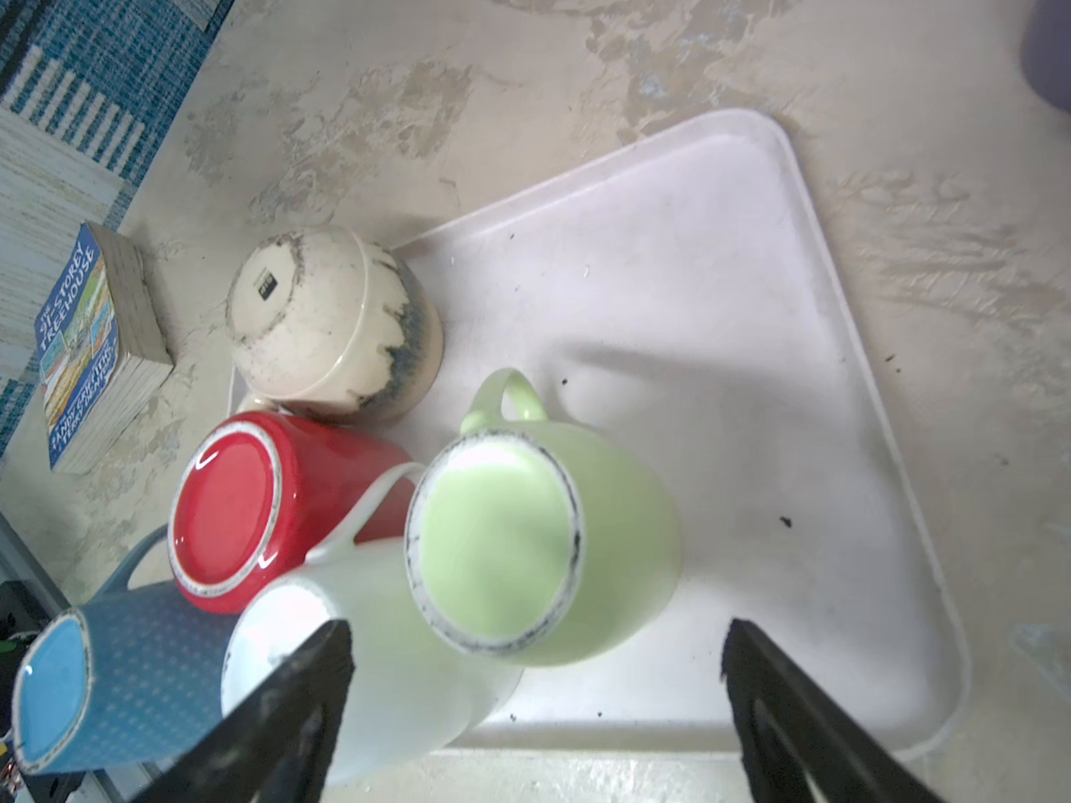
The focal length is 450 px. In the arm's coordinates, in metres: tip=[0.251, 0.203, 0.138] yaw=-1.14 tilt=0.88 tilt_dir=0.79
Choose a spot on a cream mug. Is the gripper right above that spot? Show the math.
Cream mug: pixel (328, 313)
Going straight down, the gripper lands at: (569, 637)
Error right in the picture ≈ -0.117 m
Error up in the picture ≈ 0.119 m
Picture right, in the arm's axes = (cos(yaw), sin(yaw)) = (cos(-1.14), sin(-1.14)) = (0.418, -0.909)
Picture up, in the arm's axes = (-sin(yaw), cos(yaw)) = (0.909, 0.418)
Move = error right × picture right + error up × picture up = -0.117 × (0.418, -0.909) + 0.119 × (0.909, 0.418) = (0.059, 0.156) m
Target = tip + move = (0.251, 0.203) + (0.059, 0.156) = (0.310, 0.359) m
Length of the move = √(0.059² + 0.156²) = 0.167 m
Lined up (within 0.02 m)? 0.167 ≥ 0.02, so no
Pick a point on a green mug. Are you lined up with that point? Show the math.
Green mug: pixel (543, 522)
Going straight down, the gripper lands at: (569, 637)
Error right in the picture ≈ -0.004 m
Error up in the picture ≈ 0.026 m
Picture right, in the arm's axes = (cos(yaw), sin(yaw)) = (cos(-1.14), sin(-1.14)) = (0.418, -0.909)
Picture up, in the arm's axes = (-sin(yaw), cos(yaw)) = (0.909, 0.418)
Move = error right × picture right + error up × picture up = -0.004 × (0.418, -0.909) + 0.026 × (0.909, 0.418) = (0.022, 0.015) m
Target = tip + move = (0.251, 0.203) + (0.022, 0.015) = (0.273, 0.218) m
Length of the move = √(0.022² + 0.015²) = 0.027 m
Lined up (within 0.02 m)? 0.027 ≥ 0.02, so no
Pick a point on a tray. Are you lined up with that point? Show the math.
Tray: pixel (646, 280)
Going straight down, the gripper lands at: (569, 637)
Error right in the picture ≈ 0.017 m
Error up in the picture ≈ 0.149 m
Picture right, in the arm's axes = (cos(yaw), sin(yaw)) = (cos(-1.14), sin(-1.14)) = (0.418, -0.909)
Picture up, in the arm's axes = (-sin(yaw), cos(yaw)) = (0.909, 0.418)
Move = error right × picture right + error up × picture up = 0.017 × (0.418, -0.909) + 0.149 × (0.909, 0.418) = (0.143, 0.047) m
Target = tip + move = (0.251, 0.203) + (0.143, 0.047) = (0.394, 0.250) m
Length of the move = √(0.143² + 0.047²) = 0.151 m
Lined up (within 0.02 m)? 0.151 ≥ 0.02, so no
